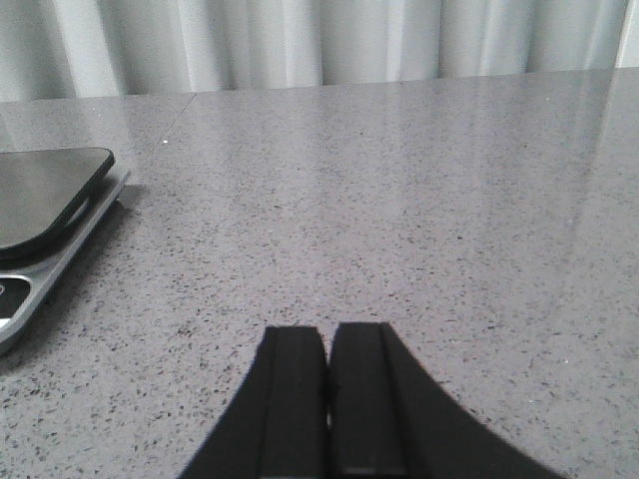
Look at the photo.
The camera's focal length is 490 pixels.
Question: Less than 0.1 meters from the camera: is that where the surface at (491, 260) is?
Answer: No.

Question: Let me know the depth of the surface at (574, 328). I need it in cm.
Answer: 22.9 centimeters.

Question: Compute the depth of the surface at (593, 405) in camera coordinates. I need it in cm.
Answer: 19.1 centimeters.

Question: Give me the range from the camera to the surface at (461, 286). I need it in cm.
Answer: 26.0 centimeters.

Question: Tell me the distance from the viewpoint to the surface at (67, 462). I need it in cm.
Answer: 18.0 centimeters.

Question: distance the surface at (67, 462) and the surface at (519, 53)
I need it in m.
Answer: 0.685 meters.

